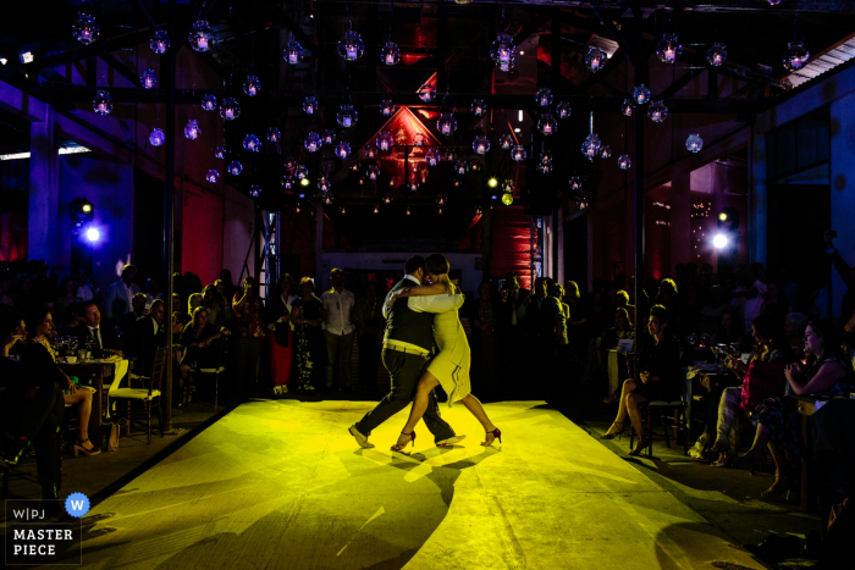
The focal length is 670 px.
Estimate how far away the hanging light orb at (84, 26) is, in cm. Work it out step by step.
Edge pixels: (85, 12), (85, 44)
True size ≈ 27.4 cm
Apparent size = 44 - 12 = 32 px
Distance from the camera = focal length * true size / apparent size = 670 * 27.4 / 32 = 573.7 cm
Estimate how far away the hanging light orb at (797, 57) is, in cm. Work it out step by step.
Edge pixels: (795, 41), (795, 70)
True size ≈ 26.6 cm
Apparent size = 70 - 41 = 29 px
Distance from the camera = focal length * true size / apparent size = 670 * 26.6 / 29 = 614.6 cm
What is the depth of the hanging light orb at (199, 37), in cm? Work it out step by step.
Edge pixels: (201, 19), (201, 52)
True size ≈ 28.4 cm
Apparent size = 52 - 19 = 33 px
Distance from the camera = focal length * true size / apparent size = 670 * 28.4 / 33 = 576.6 cm
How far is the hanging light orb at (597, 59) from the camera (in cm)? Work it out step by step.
Edge pixels: (593, 46), (593, 72)
True size ≈ 25.9 cm
Apparent size = 72 - 46 = 26 px
Distance from the camera = focal length * true size / apparent size = 670 * 25.9 / 26 = 667.4 cm
